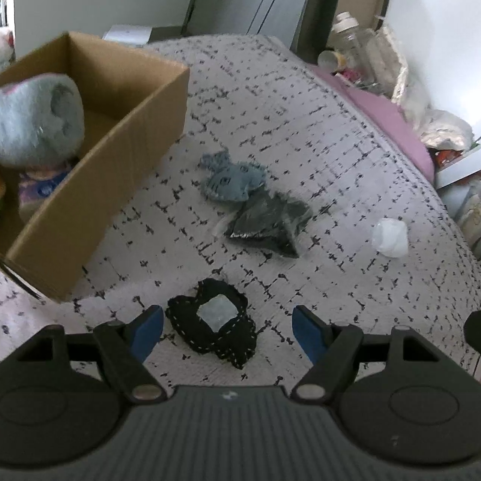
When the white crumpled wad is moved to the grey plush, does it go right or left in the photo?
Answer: Left.
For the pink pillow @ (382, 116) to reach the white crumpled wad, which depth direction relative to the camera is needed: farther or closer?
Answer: Closer.
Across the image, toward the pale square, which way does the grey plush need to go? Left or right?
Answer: Right.
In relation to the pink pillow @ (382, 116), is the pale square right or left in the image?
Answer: Left.
